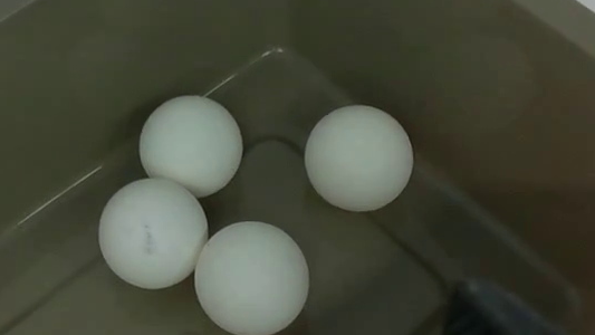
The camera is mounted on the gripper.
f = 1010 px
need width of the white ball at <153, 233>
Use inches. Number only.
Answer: 1.5
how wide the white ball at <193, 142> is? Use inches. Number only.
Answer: 1.5
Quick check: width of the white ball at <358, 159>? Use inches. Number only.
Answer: 1.5
